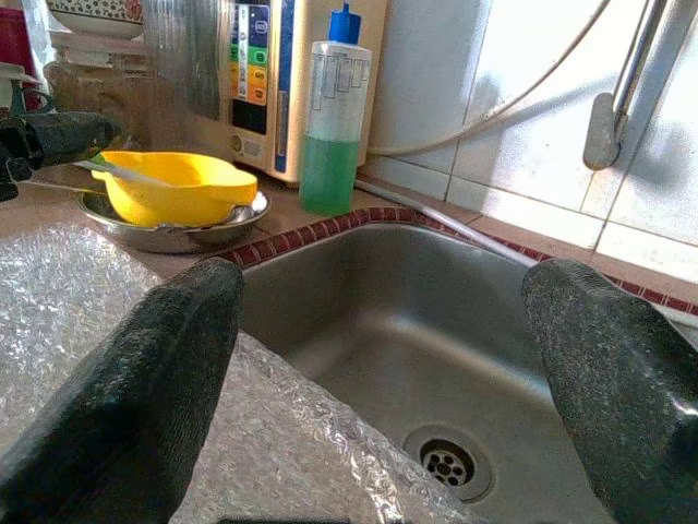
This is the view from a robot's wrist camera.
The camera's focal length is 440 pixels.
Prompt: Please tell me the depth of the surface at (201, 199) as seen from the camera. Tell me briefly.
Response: 349 millimetres, roughly.

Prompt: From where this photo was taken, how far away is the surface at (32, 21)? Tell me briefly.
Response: Estimated at 535 millimetres.

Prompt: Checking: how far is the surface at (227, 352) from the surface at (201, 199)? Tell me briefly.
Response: I'd say 284 millimetres.

